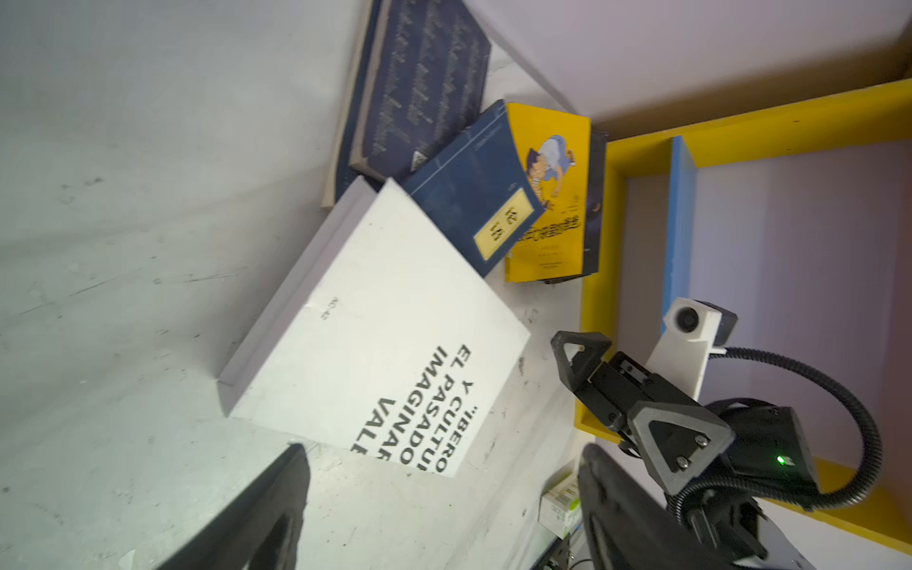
Input: From the camera's angle, does the white book at [372, 363] head right if it's pushed at the yellow book at [549, 133]?
Output: Yes.
Input: Sweeping the white book at [372, 363] farther from the yellow book at [549, 133]: fingers go on which side of the white book at [372, 363], right or left, in the camera view?
Output: Right.
Input: To crop the dark book at [470, 188] out of the photo while keeping the white book at [372, 363], which edge should you trim from: bottom or top?
Output: Top.
